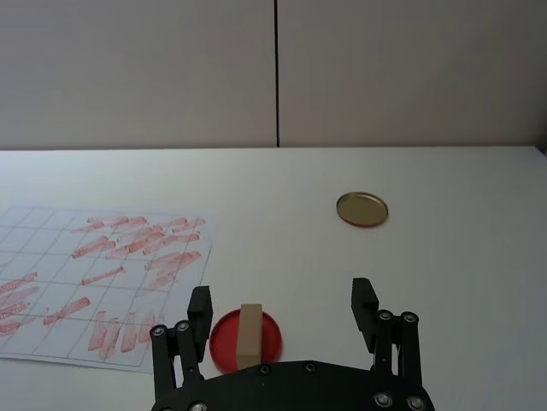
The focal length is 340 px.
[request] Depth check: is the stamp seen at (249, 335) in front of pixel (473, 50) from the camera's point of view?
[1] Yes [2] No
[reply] 1
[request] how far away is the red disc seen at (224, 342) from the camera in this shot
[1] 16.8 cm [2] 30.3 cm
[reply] 2
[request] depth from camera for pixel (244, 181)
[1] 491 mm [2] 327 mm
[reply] 1
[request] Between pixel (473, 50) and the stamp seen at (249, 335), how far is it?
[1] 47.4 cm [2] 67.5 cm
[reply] 1
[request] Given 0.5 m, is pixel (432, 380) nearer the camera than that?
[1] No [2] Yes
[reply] 2
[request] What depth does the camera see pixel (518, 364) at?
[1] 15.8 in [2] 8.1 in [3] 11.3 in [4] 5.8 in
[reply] 3
